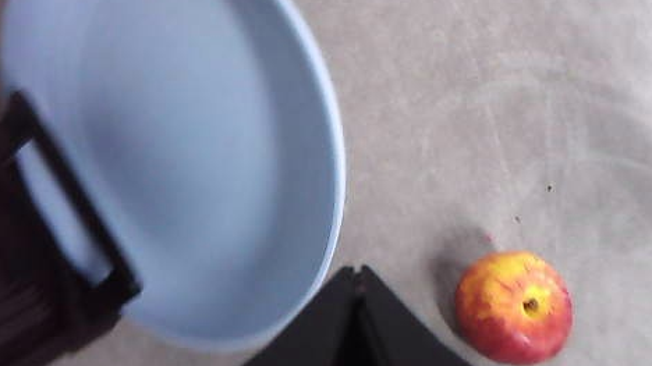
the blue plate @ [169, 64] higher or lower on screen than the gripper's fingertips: higher
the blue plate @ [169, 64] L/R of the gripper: left
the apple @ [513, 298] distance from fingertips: 30.2 cm
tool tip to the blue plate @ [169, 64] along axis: 19.0 cm
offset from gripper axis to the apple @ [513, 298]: 10.0 cm to the right; 15.3 cm down
